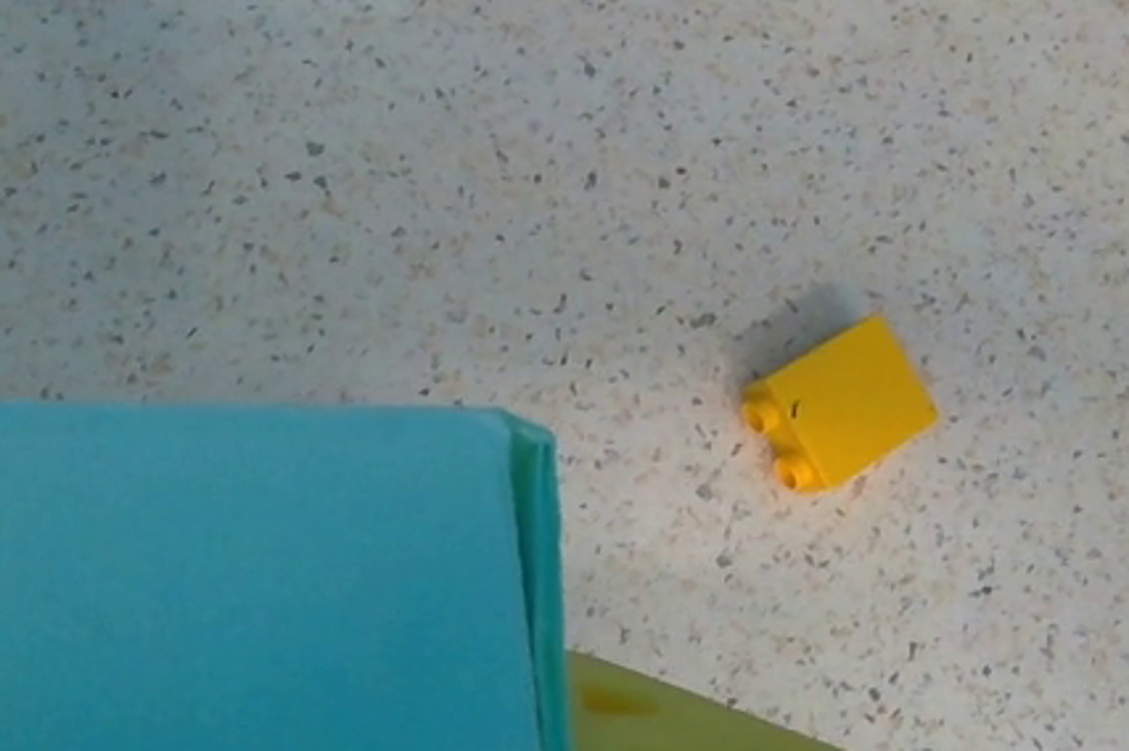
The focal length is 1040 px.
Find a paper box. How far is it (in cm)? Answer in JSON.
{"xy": [62, 678], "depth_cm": 5.4}
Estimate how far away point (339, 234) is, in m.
0.26
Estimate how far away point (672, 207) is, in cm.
27.7
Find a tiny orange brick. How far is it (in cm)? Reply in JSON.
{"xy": [844, 405], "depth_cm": 25.7}
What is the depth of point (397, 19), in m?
0.27
